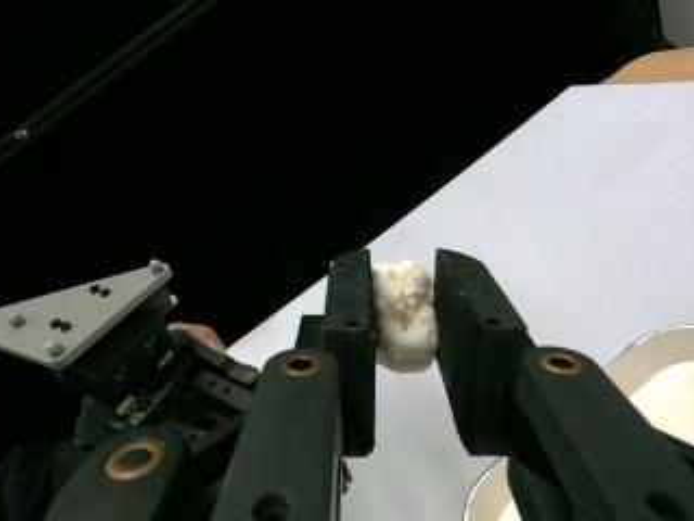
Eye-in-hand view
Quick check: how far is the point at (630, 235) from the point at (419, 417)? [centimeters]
18.1
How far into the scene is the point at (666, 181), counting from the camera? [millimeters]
319
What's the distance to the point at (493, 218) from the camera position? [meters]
0.420
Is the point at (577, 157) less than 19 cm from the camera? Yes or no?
No.
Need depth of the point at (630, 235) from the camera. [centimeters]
30.1
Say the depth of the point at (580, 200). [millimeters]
362
